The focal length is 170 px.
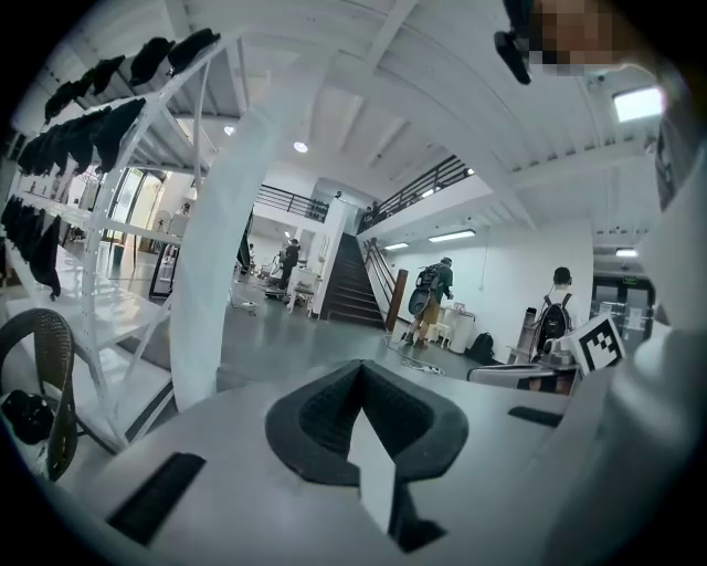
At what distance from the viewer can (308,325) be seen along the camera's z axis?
2.283 metres

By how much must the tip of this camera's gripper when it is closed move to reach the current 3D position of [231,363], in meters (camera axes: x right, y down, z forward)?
(-0.871, 0.512, 0.803)

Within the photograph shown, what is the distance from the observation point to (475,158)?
1.329m

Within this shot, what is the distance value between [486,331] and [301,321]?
3.179m

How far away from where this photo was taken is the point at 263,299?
2.954 meters

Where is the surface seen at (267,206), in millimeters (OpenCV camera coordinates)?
(-3503, -2926, 5746)

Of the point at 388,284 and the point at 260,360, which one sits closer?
the point at 260,360

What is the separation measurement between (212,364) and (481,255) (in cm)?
420.9

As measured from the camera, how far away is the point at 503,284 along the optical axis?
243.4cm

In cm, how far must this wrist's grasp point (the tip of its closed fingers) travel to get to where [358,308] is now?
331.3

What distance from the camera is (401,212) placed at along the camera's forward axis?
3840 millimetres

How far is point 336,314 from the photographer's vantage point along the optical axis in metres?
2.992

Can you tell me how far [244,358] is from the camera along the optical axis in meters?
1.029

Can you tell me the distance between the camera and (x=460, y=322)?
2673mm

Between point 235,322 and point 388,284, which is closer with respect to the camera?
point 235,322

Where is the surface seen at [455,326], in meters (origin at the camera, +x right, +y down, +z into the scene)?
(1.782, 0.834, 2.713)

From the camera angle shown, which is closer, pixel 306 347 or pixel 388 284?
pixel 306 347

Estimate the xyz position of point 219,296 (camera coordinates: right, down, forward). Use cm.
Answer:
(-72.4, 8.4, 72.5)

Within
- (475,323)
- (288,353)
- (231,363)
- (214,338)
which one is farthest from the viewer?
(475,323)

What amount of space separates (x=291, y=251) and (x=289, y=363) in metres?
3.769

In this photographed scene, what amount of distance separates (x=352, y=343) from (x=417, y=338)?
1.242 meters

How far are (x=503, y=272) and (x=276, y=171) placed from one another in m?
8.173

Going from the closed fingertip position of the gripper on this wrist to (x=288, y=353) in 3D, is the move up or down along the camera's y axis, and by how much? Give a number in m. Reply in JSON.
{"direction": "down", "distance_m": 0.587}

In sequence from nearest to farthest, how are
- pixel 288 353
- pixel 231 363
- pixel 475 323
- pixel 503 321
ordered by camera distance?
pixel 231 363
pixel 288 353
pixel 503 321
pixel 475 323

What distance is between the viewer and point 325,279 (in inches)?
108.98

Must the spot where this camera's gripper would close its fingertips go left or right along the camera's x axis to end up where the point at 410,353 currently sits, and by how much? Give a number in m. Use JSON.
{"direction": "right", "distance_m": 0.724}

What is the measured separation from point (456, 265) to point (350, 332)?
9.337 ft
